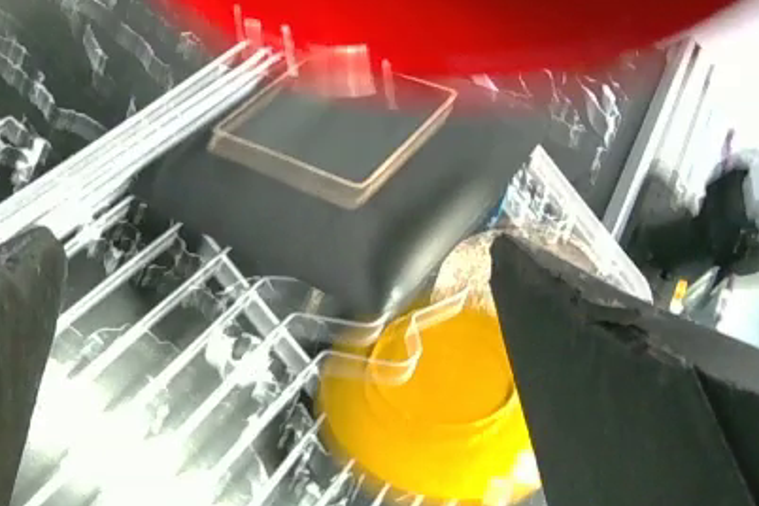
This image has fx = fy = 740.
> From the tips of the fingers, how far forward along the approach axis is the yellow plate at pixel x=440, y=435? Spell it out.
two inches
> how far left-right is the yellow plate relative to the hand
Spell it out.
right: three inches
